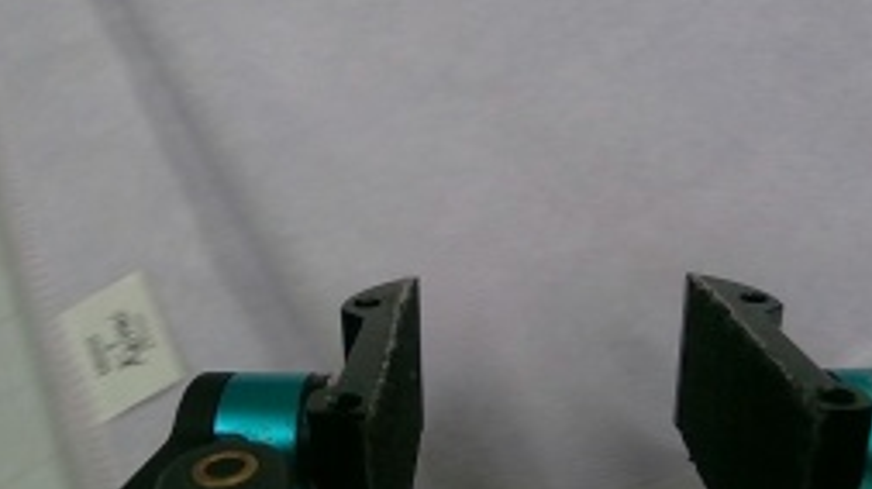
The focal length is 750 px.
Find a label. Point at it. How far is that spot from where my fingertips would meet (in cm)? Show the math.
Where the fingertips would meet: pixel (533, 356), depth ≈ 11.2 cm
Label: pixel (122, 346), depth ≈ 15.7 cm
Forward = object depth - fingertip depth = 15.7 - 11.2 = 4.5 cm
Right of the fingertips ≈ -8.3 cm
Down from the fingertips ≈ 0.1 cm
Straight-line distance = sqrt(forward^2 + right^2 + down^2) = sqrt(4.5^2 + (-8.3)^2 + 0.1^2) = 9.4 cm
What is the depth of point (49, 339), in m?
0.161
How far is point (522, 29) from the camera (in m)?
0.184
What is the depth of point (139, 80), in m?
0.195
